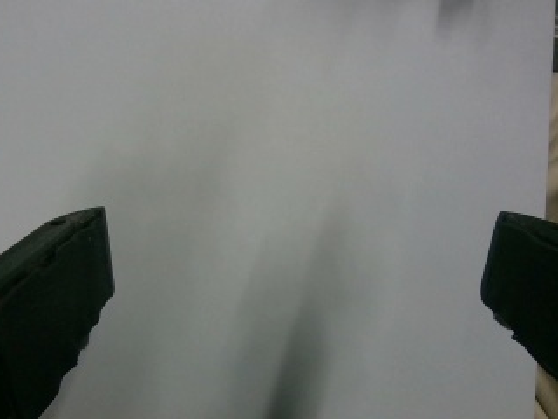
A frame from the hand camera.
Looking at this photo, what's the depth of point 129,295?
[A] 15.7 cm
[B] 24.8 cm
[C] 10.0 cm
A
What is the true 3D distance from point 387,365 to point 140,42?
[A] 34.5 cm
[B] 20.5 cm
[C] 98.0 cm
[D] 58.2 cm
B
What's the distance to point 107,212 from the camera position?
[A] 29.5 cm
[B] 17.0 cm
B
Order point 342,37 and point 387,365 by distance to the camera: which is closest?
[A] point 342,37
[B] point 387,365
B
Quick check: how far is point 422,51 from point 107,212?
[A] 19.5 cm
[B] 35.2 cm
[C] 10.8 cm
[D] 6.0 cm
A
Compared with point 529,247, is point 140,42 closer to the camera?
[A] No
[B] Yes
A
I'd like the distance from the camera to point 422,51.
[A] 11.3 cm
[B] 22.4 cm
B
